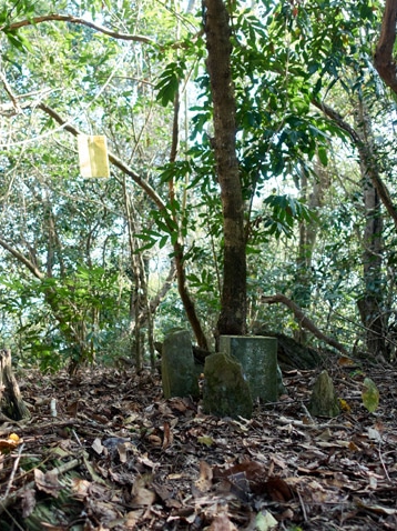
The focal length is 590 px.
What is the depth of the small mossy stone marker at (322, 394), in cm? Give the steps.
Opposite edges: (324, 370), (324, 418)
Actual size parallel to the image plane: about 29.9 cm
Size in pixels = 418 - 370 = 48 px
Depth = focal length * actual size / size in pixels = 590 * 29.9 / 48 = 367.5 cm
